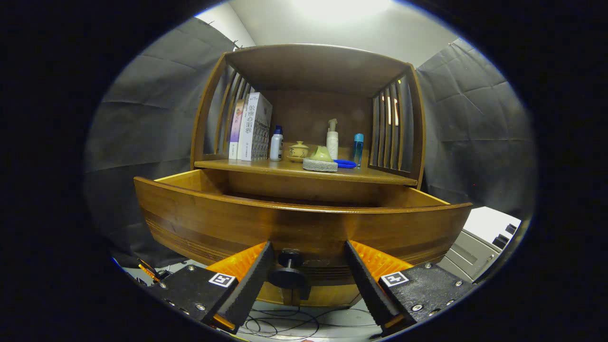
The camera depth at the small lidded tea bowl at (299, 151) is 20.3 in.
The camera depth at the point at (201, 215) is 5.3 in.
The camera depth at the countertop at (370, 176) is 12.1 in.
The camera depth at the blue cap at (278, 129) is 19.8 in.
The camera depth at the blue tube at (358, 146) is 21.1 in.
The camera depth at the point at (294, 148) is 20.3 in.
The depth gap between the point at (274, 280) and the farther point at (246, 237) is 1.3 in.
